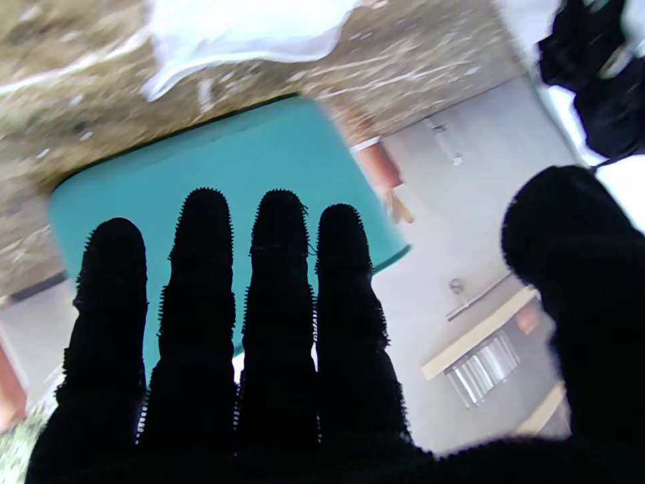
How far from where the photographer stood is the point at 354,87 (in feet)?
1.142

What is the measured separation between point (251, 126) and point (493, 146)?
839mm

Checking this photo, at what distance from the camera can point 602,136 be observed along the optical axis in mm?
221

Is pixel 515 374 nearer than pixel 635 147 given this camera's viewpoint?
No

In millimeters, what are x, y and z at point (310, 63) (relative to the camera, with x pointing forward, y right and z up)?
(249, -9, 121)

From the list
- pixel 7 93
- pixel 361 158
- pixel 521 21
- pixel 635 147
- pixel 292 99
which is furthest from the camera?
pixel 361 158

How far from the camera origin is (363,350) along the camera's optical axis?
0.317 ft

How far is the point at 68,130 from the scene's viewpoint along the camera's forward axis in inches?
6.76

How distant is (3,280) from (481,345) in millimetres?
813

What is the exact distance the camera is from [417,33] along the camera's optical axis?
0.299m

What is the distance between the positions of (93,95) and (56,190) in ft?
0.299

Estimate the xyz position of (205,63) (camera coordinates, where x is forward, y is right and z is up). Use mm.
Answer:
(179, -59, 90)

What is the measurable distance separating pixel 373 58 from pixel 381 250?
156 mm

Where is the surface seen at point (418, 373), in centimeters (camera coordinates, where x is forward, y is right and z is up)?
(72.3, 17.7, -24.9)

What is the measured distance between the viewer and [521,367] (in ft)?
2.726

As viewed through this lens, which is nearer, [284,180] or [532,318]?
[284,180]

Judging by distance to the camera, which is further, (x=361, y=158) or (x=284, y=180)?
(x=361, y=158)

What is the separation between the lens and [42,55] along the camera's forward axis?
12.3 cm

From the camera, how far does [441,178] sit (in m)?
0.853

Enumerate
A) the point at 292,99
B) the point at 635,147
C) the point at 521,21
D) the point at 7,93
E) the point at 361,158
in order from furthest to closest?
1. the point at 361,158
2. the point at 521,21
3. the point at 292,99
4. the point at 635,147
5. the point at 7,93

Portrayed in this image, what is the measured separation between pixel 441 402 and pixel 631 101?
2.131 ft

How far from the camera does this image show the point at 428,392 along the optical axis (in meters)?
0.726

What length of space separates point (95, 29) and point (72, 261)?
0.149 m
